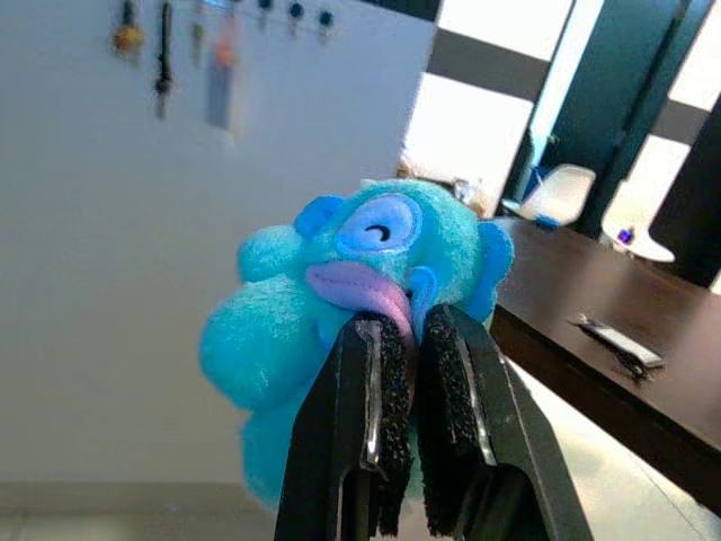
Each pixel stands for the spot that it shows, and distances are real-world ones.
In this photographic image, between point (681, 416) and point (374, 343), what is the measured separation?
0.575 m

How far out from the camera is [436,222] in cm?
11.4

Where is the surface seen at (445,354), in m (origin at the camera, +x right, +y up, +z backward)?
(0.015, -0.016, -0.083)

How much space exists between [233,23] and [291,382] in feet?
1.998

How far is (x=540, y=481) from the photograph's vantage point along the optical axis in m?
0.063

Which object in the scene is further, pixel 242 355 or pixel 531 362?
pixel 531 362

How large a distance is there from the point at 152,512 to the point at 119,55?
2.636 ft

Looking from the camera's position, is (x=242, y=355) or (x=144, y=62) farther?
(x=144, y=62)

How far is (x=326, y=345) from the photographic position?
0.105 meters

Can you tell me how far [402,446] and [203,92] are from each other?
25.21 inches

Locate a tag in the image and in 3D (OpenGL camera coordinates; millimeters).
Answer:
(221, 78), at (-187, 252, -609)

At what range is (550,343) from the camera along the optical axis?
2.028 ft

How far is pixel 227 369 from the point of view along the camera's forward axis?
10.4cm

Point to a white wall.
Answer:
[135,225]

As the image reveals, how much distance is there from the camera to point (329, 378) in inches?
3.16

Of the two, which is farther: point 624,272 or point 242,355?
point 624,272

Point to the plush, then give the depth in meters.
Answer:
(361,283), 0.104 meters

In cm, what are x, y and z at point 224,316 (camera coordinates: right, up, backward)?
(-3.3, -1.2, -11.0)

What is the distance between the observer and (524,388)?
0.253ft

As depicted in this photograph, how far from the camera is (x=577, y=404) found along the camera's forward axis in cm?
57.0
